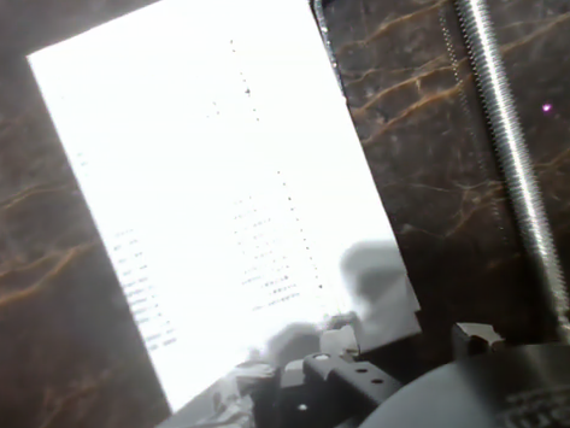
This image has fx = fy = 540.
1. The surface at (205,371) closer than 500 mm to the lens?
Yes.
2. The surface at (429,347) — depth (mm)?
304
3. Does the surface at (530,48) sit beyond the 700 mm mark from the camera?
No.
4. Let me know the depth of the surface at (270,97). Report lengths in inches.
12
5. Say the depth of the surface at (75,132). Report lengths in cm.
30
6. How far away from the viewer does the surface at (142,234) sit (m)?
0.30
